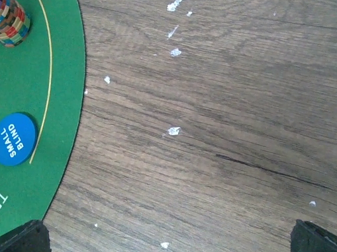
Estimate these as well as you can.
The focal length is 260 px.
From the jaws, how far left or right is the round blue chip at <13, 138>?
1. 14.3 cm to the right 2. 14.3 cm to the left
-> 2
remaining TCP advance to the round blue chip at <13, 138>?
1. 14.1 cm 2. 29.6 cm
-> 1
